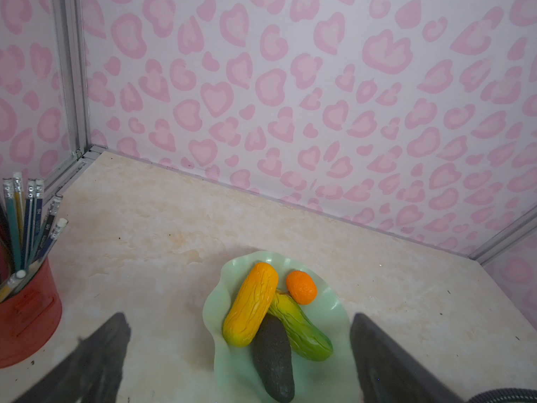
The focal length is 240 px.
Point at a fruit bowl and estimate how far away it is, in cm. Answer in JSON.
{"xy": [326, 381], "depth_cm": 31.6}
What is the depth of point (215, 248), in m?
0.461
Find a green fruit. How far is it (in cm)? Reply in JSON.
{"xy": [310, 343], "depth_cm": 33.5}
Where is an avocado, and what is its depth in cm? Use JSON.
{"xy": [270, 346], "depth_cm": 31.0}
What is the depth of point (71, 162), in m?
0.556
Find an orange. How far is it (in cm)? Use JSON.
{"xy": [300, 284], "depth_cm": 36.6}
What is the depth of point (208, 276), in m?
0.411
